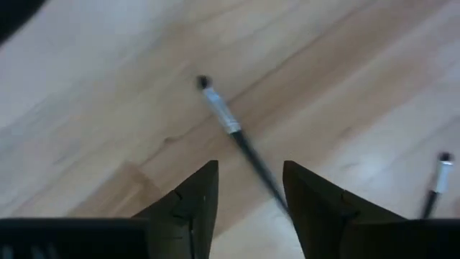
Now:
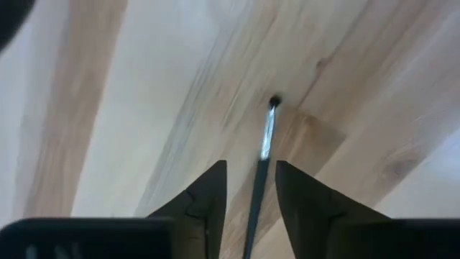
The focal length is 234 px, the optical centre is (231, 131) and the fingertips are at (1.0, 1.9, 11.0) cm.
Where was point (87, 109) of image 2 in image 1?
out of view
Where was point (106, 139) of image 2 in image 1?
out of view
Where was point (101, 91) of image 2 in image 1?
out of view
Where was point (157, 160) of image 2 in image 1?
out of view
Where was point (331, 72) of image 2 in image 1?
[179, 147]
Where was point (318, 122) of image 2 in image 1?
[152, 185]
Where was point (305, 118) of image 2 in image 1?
[142, 178]
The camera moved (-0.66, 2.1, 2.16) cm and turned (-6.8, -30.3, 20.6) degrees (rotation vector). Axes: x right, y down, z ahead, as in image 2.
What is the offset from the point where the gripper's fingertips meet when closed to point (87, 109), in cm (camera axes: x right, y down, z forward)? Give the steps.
Match in image 1: out of view, so can't triangulate
Estimated depth ≈ 13.4 cm
Right of the camera ≈ -8.4 cm
Down from the camera ≈ -1.3 cm
From the fingertips = (right, down, depth) - fingertips = (-8.4, -1.3, 13.4) - (1.0, 1.9, 11.0) = (-9.4, -3.2, 2.4) cm
Would the fingertips close on that exact spot? no
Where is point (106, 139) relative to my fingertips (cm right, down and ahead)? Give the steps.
Match in image 1: out of view, so can't triangulate
Estimated depth ≈ 14.1 cm
Right of the camera = (x - centre x) · depth / focal length = (106 - 231) · 14.1 / 234 = -7.5 cm
Down from the camera = (y - centre y) · depth / focal length = (139 - 131) · 14.1 / 234 = 0.5 cm
From the fingertips = (right, down, depth) - fingertips = (-7.5, 0.5, 14.1) - (1.0, 1.9, 11.0) = (-8.5, -1.4, 3.1) cm
Would the fingertips close on that exact spot? no
